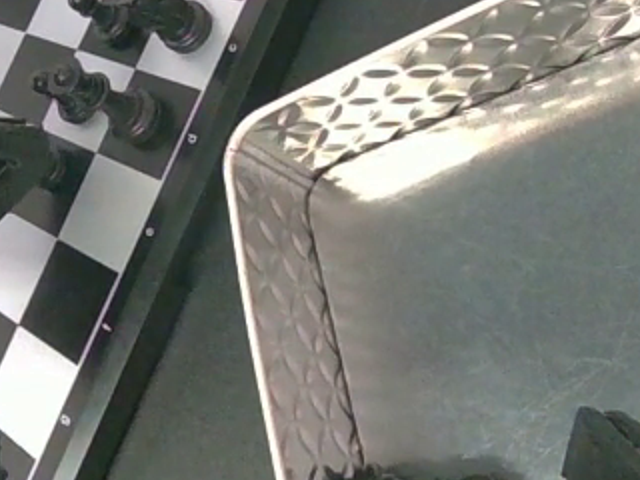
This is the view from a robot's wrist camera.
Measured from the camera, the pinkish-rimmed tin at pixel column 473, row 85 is 20.2 centimeters away.
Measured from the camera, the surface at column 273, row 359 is 18.0 centimeters away.
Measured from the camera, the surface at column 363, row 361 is 21.5 centimeters away.
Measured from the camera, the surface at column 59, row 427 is 24.0 centimeters away.
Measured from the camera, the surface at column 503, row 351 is 19.9 centimeters away.
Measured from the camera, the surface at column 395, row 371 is 21.0 centimeters away.
